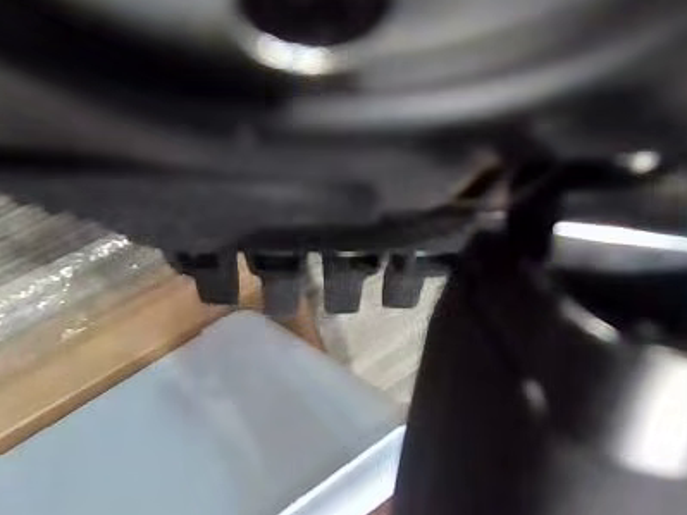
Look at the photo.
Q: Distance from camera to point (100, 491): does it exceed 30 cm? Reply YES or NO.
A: YES.
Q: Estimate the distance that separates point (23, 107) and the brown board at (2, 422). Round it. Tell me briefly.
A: 62 cm or so.
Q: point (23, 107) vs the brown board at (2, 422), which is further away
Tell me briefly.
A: Probably the brown board at (2, 422).
